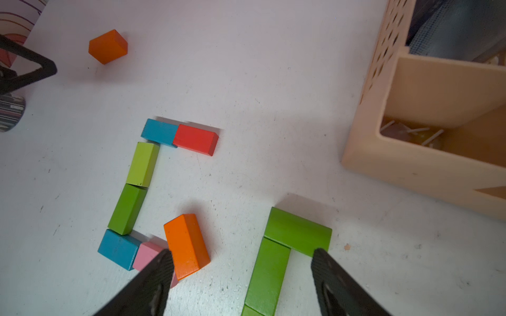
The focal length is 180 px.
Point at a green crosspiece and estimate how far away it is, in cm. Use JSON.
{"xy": [298, 232], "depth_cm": 17.4}
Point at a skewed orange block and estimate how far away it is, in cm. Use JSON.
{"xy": [187, 246], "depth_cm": 19.8}
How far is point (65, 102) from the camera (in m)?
0.359
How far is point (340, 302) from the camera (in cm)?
6.9
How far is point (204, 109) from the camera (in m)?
0.274
